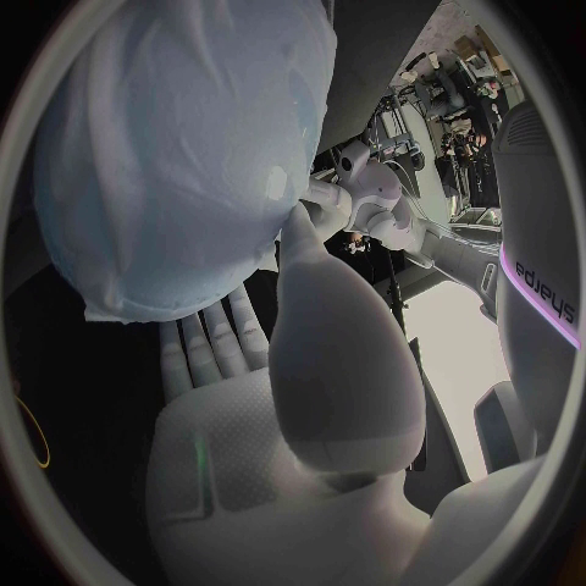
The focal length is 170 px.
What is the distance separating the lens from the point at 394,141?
81.7cm

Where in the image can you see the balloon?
[183, 148]
